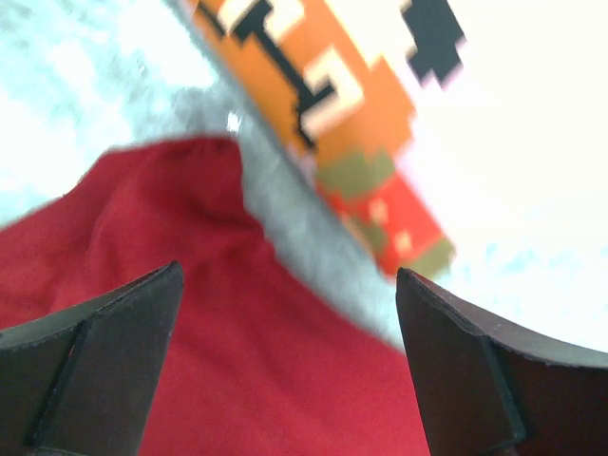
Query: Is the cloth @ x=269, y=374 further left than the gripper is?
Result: Yes.
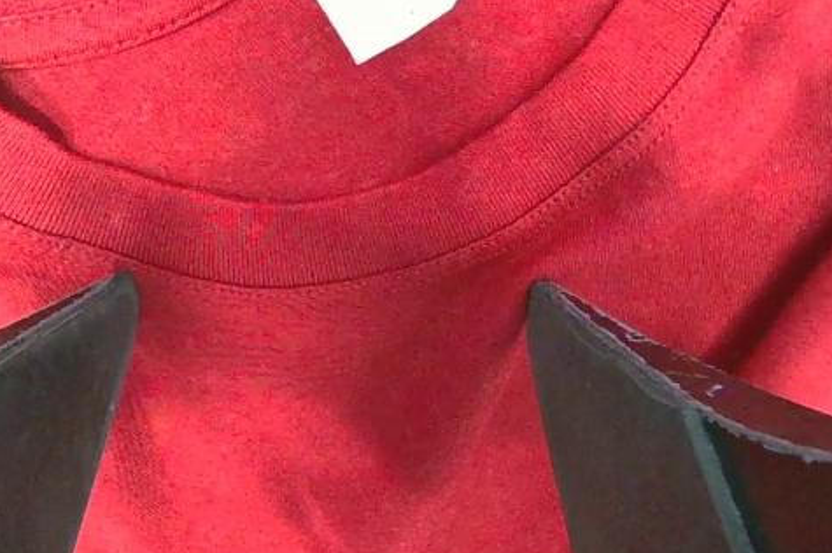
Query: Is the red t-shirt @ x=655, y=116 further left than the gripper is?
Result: No.
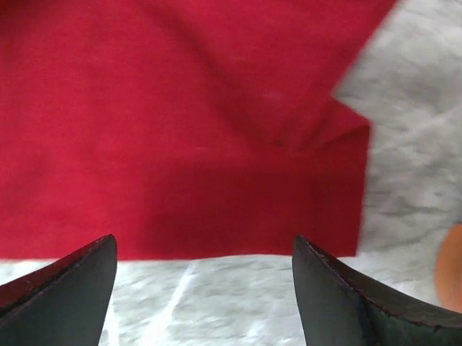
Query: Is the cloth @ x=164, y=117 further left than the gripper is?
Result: Yes.
